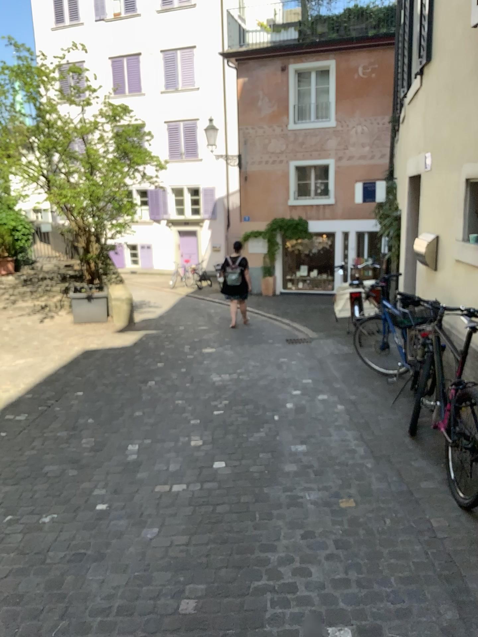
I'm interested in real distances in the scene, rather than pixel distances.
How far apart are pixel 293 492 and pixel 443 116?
3.40 meters

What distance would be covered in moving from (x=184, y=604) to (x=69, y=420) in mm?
2789

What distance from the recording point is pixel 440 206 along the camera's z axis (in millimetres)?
4781

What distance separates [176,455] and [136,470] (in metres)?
0.33

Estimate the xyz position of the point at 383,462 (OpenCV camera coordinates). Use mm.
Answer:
(957, 976, 3584)

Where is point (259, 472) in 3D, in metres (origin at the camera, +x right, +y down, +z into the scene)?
(0.12, 1.03, 3.53)

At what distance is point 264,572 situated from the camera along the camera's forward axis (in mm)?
2473

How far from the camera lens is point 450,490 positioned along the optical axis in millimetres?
3160

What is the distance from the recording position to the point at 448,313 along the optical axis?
4.46 meters

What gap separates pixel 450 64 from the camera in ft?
14.4

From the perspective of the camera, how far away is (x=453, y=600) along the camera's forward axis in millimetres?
2248

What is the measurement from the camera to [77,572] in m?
2.56

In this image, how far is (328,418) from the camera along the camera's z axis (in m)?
4.50

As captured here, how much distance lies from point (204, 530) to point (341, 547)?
2.38 ft

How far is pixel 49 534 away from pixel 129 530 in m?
0.43

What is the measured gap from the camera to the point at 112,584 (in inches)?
96.5

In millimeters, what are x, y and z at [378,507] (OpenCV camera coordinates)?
(773, 1067, 2998)
